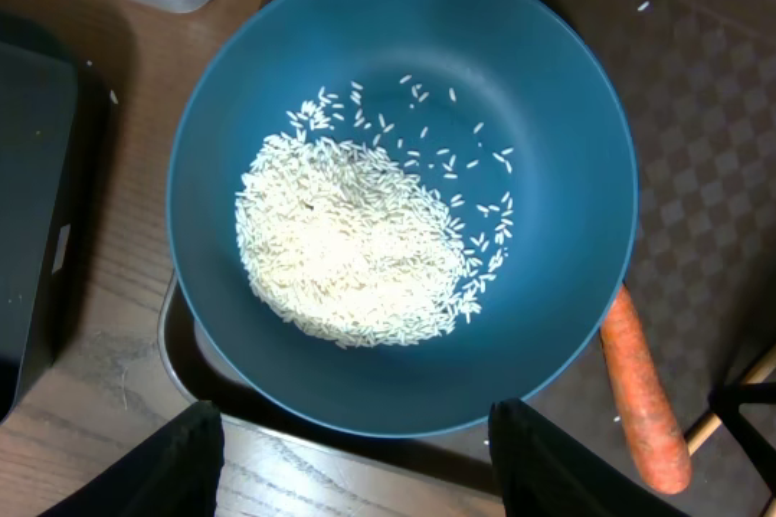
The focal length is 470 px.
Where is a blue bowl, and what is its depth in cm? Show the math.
Pixel: (493, 48)
Endpoints: (169, 218), (635, 218)
Span in the image = 635 - 169 = 466 px
True span ≈ 20.1 cm
Distance = focal length * true span / span in the image = 470 * 20.1 / 466 = 20.3 cm
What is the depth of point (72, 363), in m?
0.251
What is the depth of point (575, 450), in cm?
7.0
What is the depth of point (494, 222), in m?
0.246
